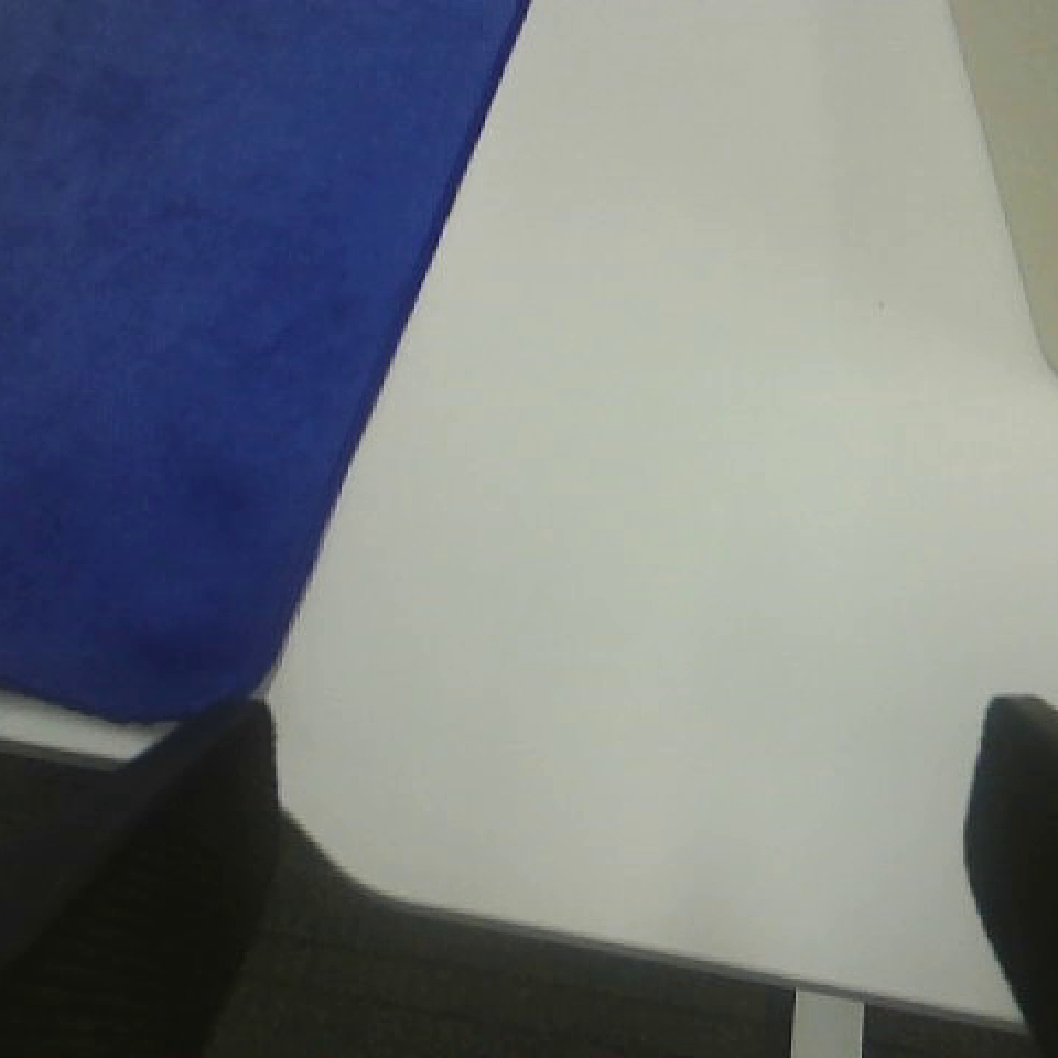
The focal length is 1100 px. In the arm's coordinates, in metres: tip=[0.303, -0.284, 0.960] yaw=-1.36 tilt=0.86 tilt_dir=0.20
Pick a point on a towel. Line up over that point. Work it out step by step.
Towel: pixel (139, 331)
Spot straight below the gripper: (600, 976)
Gap right in the image ≈ -0.177 m
Gap up in the image ≈ 0.229 m
Image right, in the arm's axes = (cos(yaw), sin(yaw)) = (cos(-1.36), sin(-1.36)) = (0.209, -0.978)
Image up, in the arm's axes = (-sin(yaw), cos(yaw)) = (0.978, 0.209)
Move = gap right × image right + gap up × image up = -0.177 × (0.209, -0.978) + 0.229 × (0.978, 0.209) = (0.187, 0.221) m
Goal = tip + move = (0.303, -0.284) + (0.187, 0.221) = (0.490, -0.063) m
Length of the move = √(0.187² + 0.221²) = 0.289 m
Lined up before moving (within 0.02 m)? 0.289 ≥ 0.02, so no
